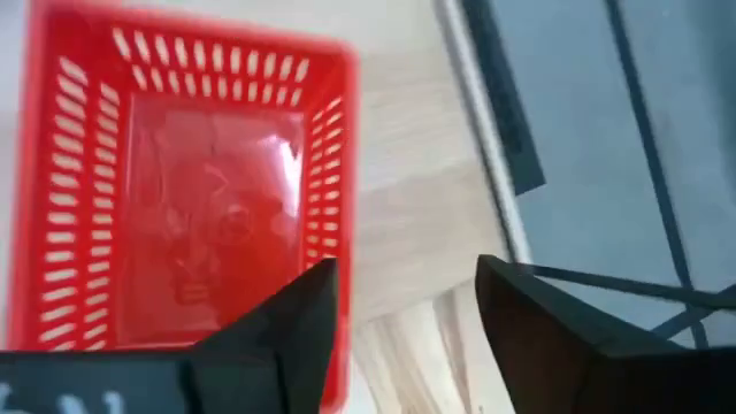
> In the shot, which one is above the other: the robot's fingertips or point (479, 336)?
the robot's fingertips
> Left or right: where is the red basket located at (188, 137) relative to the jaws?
left
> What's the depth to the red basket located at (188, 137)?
195 millimeters
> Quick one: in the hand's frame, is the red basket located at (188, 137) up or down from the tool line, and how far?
up: 22 millimeters
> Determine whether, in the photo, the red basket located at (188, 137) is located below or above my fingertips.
above
